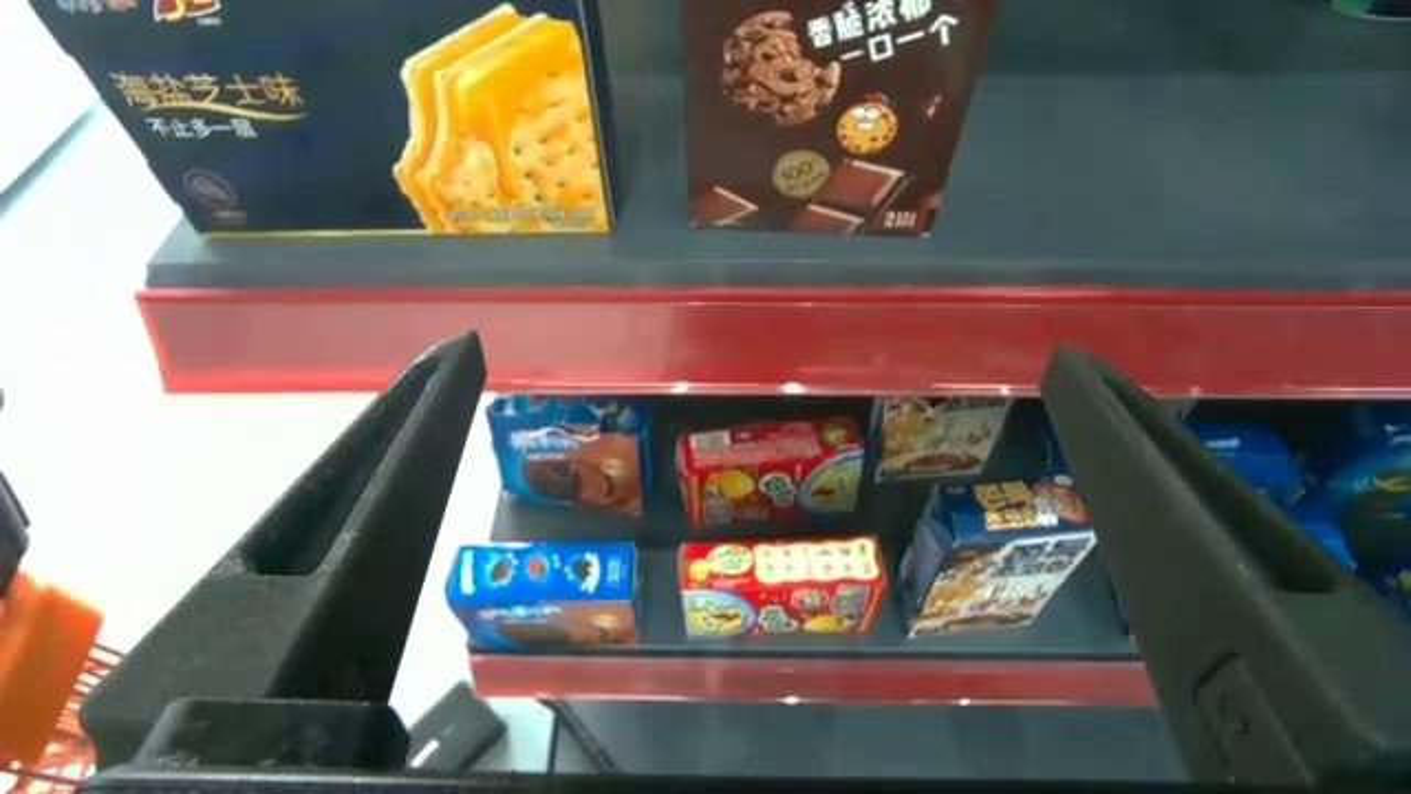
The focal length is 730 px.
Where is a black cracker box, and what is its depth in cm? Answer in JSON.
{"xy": [367, 111], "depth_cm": 23.9}
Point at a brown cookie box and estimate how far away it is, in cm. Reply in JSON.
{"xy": [825, 111], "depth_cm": 23.2}
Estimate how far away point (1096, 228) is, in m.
0.264
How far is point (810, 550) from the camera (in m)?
0.536
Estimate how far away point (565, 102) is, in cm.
23.6
